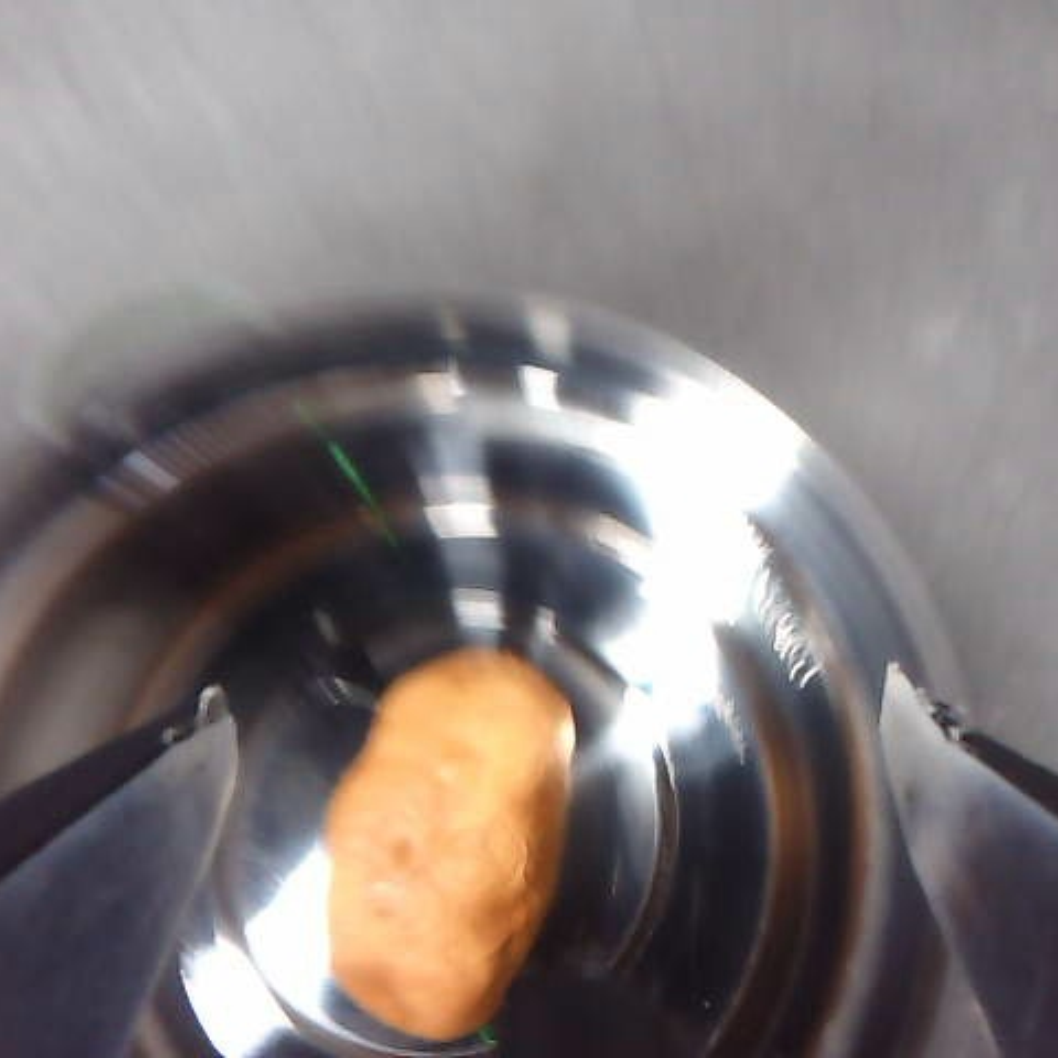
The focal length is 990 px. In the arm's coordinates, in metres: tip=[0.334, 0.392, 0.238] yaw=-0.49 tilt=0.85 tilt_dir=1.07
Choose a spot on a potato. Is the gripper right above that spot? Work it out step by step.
Potato: pixel (450, 838)
Going straight down, the gripper lands at: (550, 866)
Error right in the image ~ -0.023 m
Error up in the image ~ 0.003 m
Image right, in the arm's axes = (cos(yaw), sin(yaw)) = (cos(-0.49), sin(-0.49)) = (0.882, -0.471)
Image up, in the arm's axes = (-sin(yaw), cos(yaw)) = (0.471, 0.882)
Move = error right * image right + error up * image up = -0.023 * (0.882, -0.471) + 0.003 * (0.471, 0.882) = (-0.019, 0.013) m
Target = tip + move = (0.334, 0.392) + (-0.019, 0.013) = (0.315, 0.405) m
Distance to move = sqrt((-0.019)**2 + 0.013**2) = 0.023 m
Lined up (within 0.02 m)? 0.023 >= 0.02, so no
